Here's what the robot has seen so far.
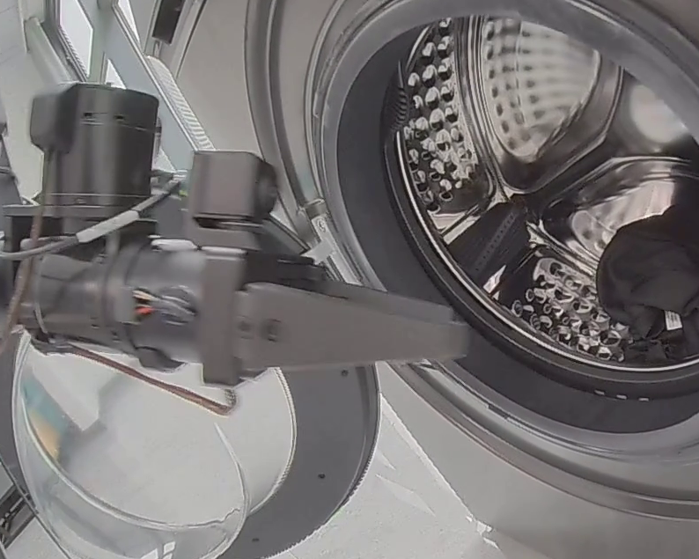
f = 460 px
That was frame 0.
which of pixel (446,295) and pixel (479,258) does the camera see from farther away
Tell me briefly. I think pixel (479,258).
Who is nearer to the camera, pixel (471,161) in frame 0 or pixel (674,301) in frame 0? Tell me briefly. The nearer one is pixel (674,301) in frame 0.
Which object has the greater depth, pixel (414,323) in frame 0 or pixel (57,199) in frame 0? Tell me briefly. It would be pixel (57,199) in frame 0.
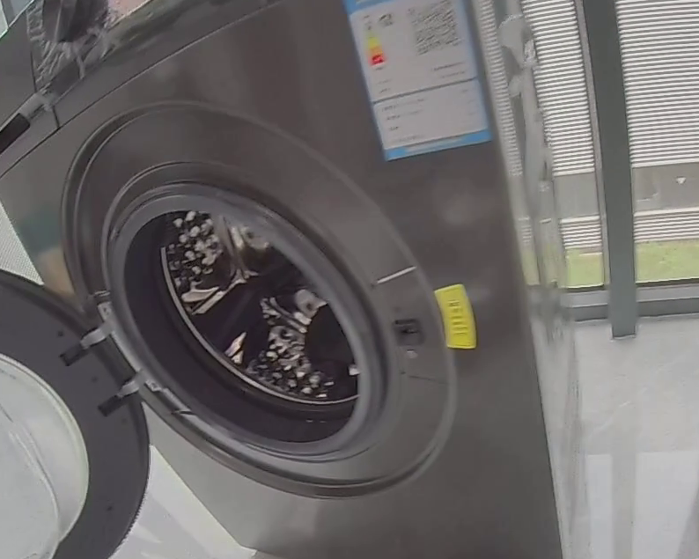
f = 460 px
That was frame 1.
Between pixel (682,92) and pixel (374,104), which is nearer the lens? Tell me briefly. Pixel (374,104) sits closer.
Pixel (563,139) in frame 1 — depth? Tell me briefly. The camera is 88.1 cm from pixel (563,139) in frame 1.
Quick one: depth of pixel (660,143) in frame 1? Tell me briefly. Its depth is about 83.1 cm.
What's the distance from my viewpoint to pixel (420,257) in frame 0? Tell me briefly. 41.1 cm from the camera.
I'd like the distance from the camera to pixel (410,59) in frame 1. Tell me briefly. Pixel (410,59) in frame 1 sits about 25.2 cm away.
